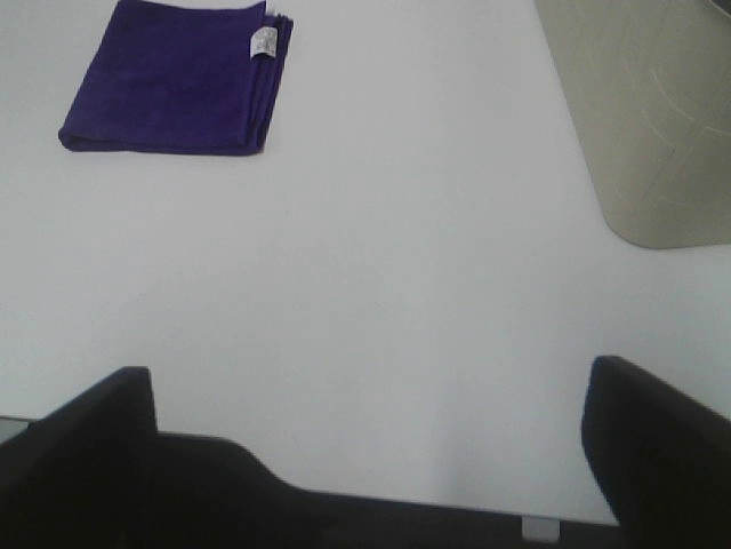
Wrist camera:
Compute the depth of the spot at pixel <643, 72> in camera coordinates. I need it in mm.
Its depth is about 313 millimeters.

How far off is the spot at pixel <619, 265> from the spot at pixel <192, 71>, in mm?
My estimate is 373 millimeters.

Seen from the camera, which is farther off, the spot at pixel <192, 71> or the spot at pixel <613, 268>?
I think the spot at pixel <192, 71>.

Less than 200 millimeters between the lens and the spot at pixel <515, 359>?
nope

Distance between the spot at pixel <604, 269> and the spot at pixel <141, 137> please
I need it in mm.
Approximately 362 millimeters.

